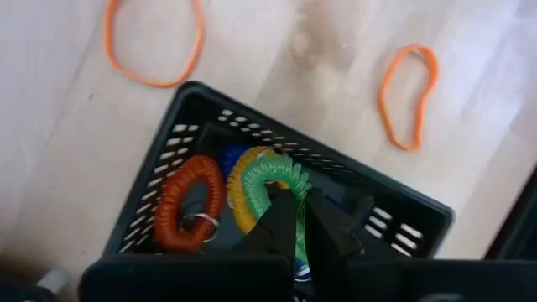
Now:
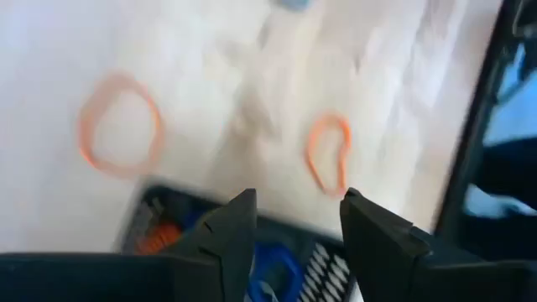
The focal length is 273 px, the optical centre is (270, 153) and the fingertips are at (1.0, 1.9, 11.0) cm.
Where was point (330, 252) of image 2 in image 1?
[394, 215]
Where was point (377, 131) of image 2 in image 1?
[471, 74]
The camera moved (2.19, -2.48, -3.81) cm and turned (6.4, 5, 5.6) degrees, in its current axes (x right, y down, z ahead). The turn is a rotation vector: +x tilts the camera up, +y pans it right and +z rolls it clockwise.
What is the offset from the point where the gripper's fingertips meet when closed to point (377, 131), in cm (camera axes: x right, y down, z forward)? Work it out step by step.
Same point in image 1: (471, 74)
Lens distortion: small
With the camera's turn undone = (471, 74) rotated by (-6.4, -5, -5.6) degrees = (425, 93)
Disparity in x = 425 - 377 = 48 px
Pixels from centre = 425 - 270 = 155 px
Depth = (focal length · move right - pixels from centre · move ahead) / disparity = (273 · 2.19 - 155 · (-3.81)) / 48 = (597.87 - (-590.55)) / 48 = 1188.42 / 48 = 24.8 cm
Right of the camera = (x - centre x) · depth / focal length = (377 - 270) · 24.8 / 273 = 9.7 cm
Down from the camera = (y - centre y) · depth / focal length = (131 - 153) · 24.8 / 273 = -2.0 cm
Offset = (right, down, depth) - fingertips = (9.7, -2.0, 24.8) - (1.0, 1.9, 11.0) = (8.7, -3.9, 13.8) cm
Would closing now pinch that exact spot? no
